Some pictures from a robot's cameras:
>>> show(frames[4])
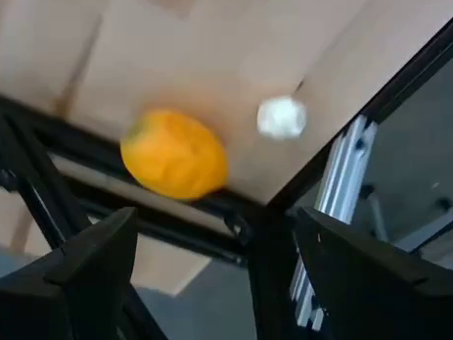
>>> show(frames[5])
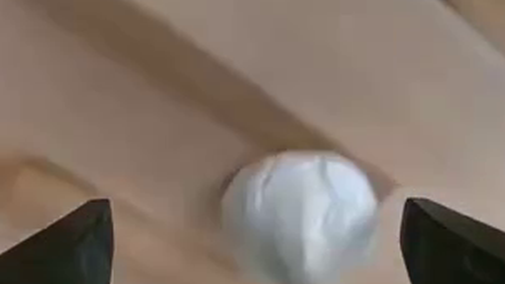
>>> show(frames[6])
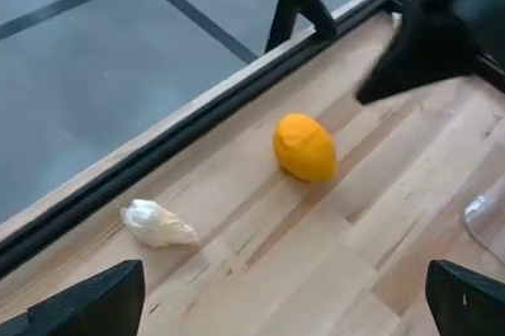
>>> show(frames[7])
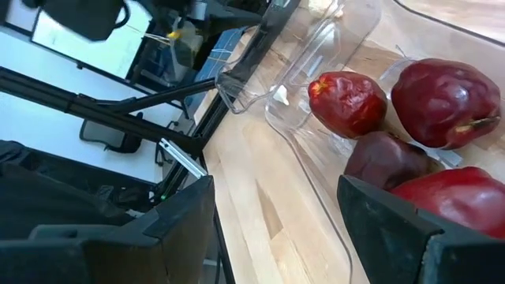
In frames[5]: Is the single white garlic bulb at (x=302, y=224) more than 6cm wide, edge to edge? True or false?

False.

